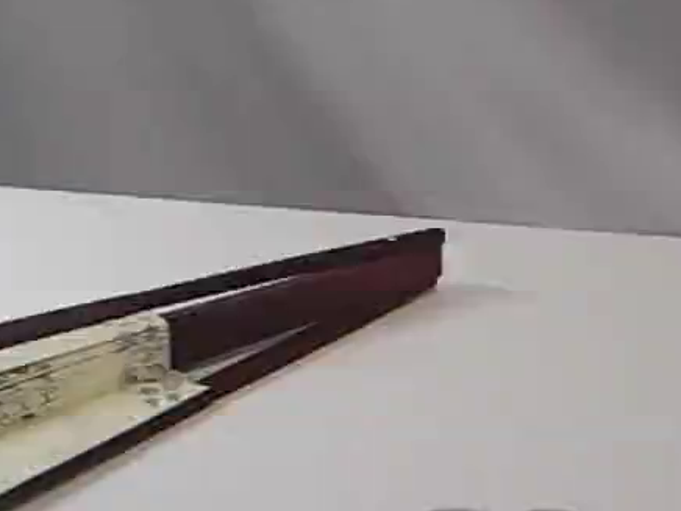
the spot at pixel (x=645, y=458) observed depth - 19 in
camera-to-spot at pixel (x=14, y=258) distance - 25 in
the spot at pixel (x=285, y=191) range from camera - 60 in
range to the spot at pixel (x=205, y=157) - 59 in
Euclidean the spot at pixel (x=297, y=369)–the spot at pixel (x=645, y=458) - 6 in
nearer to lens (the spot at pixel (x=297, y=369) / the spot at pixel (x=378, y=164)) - the spot at pixel (x=297, y=369)
